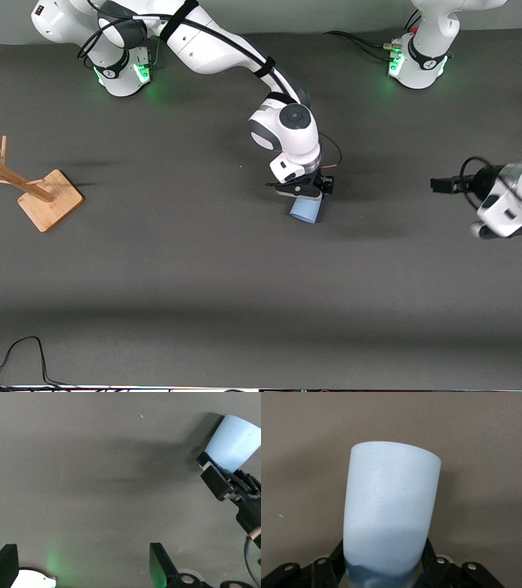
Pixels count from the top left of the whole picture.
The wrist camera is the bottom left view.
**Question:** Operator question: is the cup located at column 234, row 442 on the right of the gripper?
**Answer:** Yes

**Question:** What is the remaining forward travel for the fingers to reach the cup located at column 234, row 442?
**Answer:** Roughly 232 millimetres

